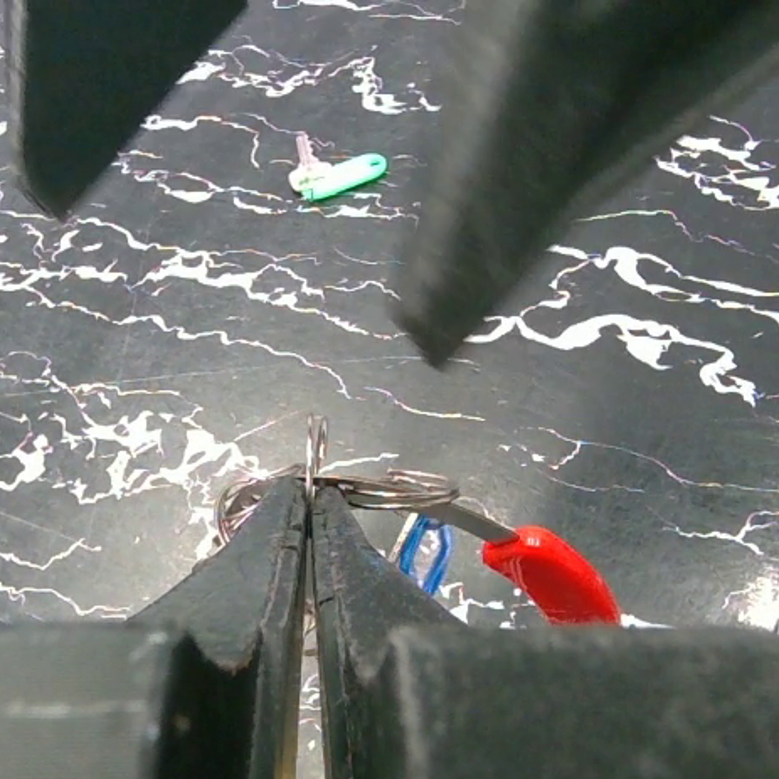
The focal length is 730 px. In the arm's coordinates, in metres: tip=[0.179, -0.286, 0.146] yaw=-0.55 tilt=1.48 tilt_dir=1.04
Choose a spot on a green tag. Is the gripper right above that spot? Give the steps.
Green tag: pixel (355, 172)
Going straight down, the gripper lands at: (387, 671)
Offset right in the picture ~ -0.003 m
Offset up in the picture ~ 0.262 m
Picture right, in the arm's axes = (cos(yaw), sin(yaw)) = (cos(-0.55), sin(-0.55)) = (0.853, -0.523)
Picture up, in the arm's axes = (-sin(yaw), cos(yaw)) = (0.523, 0.853)
Move = offset right * picture right + offset up * picture up = -0.003 * (0.853, -0.523) + 0.262 * (0.523, 0.853) = (0.134, 0.225) m
Target = tip + move = (0.179, -0.286) + (0.134, 0.225) = (0.313, -0.061) m
Distance to move = sqrt(0.134**2 + 0.225**2) = 0.262 m
Lined up (within 0.02 m)? 0.262 >= 0.02, so no
